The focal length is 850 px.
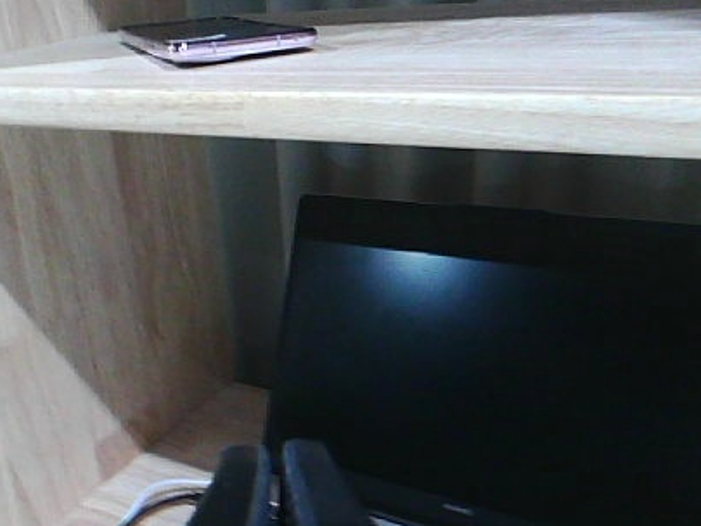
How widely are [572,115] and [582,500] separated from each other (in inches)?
12.92

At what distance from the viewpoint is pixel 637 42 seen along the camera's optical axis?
1.171ft

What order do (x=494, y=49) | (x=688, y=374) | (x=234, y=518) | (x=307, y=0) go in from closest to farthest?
(x=234, y=518) < (x=494, y=49) < (x=688, y=374) < (x=307, y=0)

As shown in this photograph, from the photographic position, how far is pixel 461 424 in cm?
56.2

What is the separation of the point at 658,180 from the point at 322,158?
0.261 metres

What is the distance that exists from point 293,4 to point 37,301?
0.316 meters

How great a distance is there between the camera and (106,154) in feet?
2.010

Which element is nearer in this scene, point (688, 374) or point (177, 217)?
point (688, 374)

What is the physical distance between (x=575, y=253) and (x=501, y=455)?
13.5 centimetres

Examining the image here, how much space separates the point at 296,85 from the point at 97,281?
1.143 ft

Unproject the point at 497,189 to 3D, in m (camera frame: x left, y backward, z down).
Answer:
(-0.109, -0.655, -0.055)

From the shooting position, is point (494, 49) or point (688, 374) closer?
point (494, 49)

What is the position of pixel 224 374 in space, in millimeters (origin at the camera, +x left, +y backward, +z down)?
(120, -800, 107)

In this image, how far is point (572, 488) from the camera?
529 mm

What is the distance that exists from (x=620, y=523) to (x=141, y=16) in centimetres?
48.2

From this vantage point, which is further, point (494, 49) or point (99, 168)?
point (99, 168)

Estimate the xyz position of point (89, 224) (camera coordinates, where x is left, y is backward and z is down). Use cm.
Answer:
(18.8, -60.2, -2.8)

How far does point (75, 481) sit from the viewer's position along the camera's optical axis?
614 millimetres

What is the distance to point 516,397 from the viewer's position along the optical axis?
1.793 feet

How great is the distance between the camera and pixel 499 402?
0.551m

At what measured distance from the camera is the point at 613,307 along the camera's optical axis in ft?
1.717

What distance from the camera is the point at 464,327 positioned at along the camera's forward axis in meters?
0.564

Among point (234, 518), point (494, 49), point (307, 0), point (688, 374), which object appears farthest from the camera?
point (307, 0)
